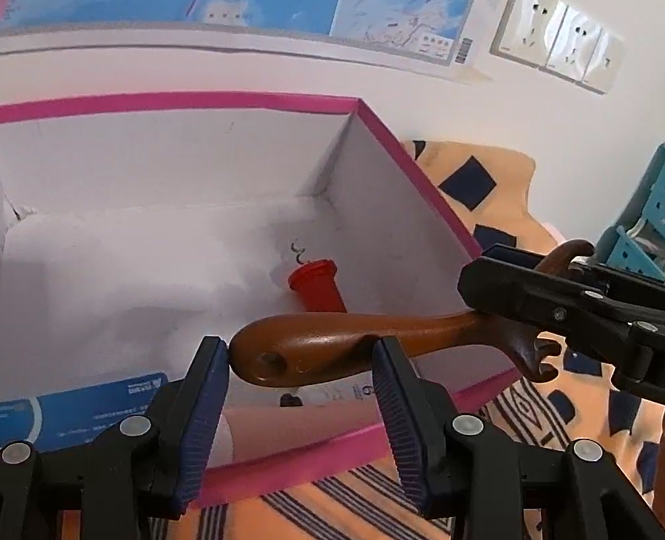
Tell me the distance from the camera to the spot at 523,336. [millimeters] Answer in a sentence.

The depth is 144 mm.

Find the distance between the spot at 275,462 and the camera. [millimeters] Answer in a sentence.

It's about 132 mm away.

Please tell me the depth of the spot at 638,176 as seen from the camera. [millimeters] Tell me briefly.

Close to 668 mm.

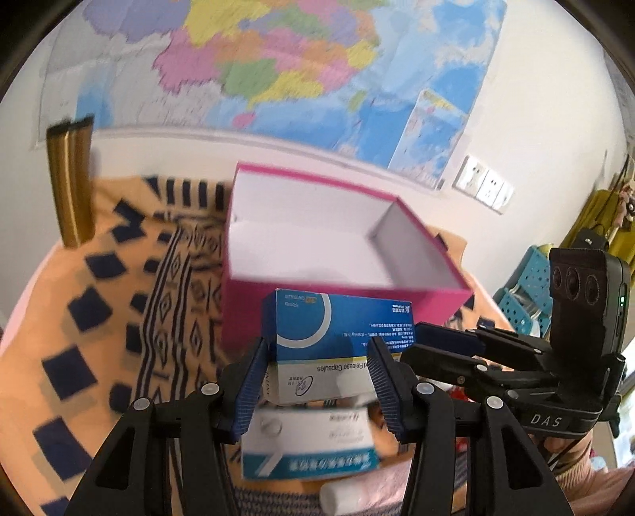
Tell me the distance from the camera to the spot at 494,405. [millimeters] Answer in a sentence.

The depth is 62 mm.

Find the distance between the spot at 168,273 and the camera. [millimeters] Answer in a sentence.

It's about 274 mm away.

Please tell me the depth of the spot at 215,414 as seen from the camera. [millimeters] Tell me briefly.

Close to 69 mm.

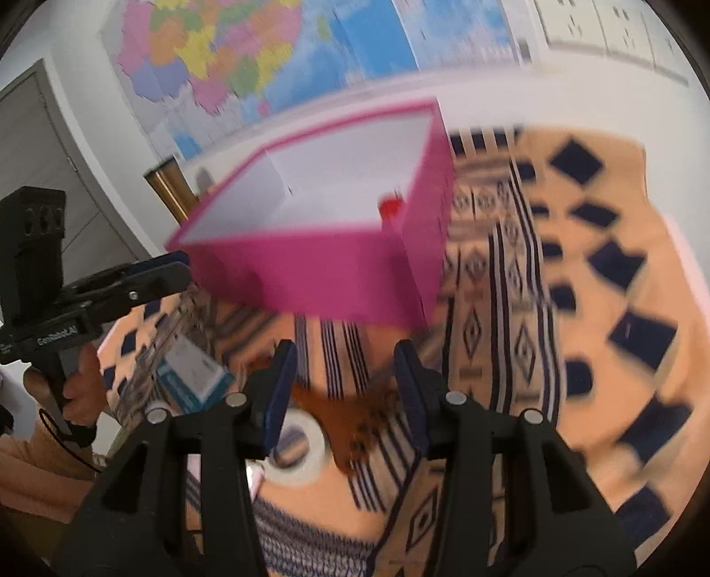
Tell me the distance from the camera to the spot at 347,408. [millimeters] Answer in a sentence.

The depth is 178 mm.

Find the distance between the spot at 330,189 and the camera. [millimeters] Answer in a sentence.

It's about 419 mm away.

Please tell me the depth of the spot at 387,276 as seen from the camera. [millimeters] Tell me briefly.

Close to 163 mm.

